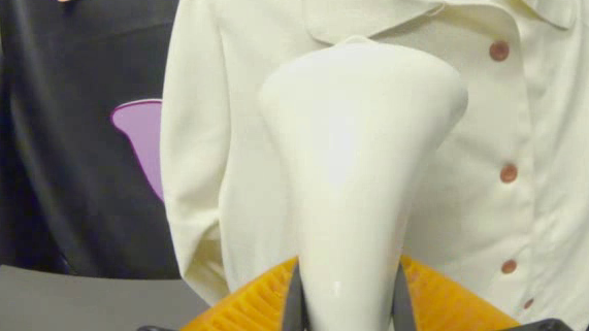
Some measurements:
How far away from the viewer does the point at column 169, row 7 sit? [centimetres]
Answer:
50.0 cm
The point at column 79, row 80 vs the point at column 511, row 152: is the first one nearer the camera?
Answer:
no
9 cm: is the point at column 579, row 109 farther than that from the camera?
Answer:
yes
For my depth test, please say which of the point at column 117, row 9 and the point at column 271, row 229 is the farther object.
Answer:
the point at column 117, row 9
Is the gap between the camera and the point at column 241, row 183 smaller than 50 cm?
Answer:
yes
